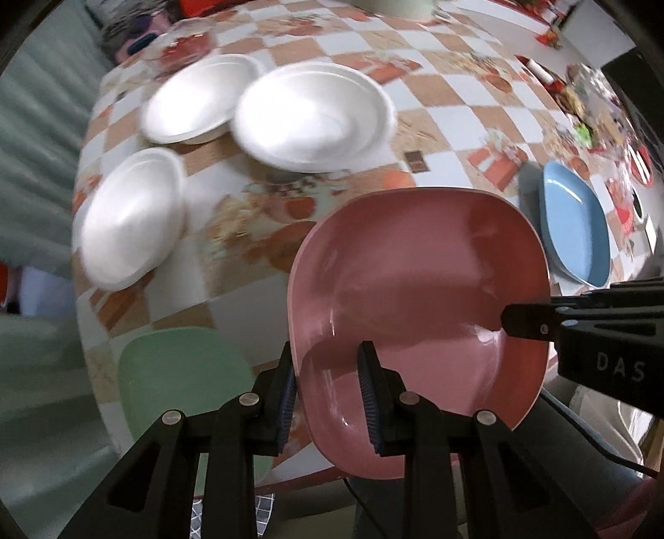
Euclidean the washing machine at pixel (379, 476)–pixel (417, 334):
Not in view
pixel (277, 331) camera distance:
228 mm
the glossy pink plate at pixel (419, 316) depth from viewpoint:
152 mm
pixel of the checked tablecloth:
(453, 96)
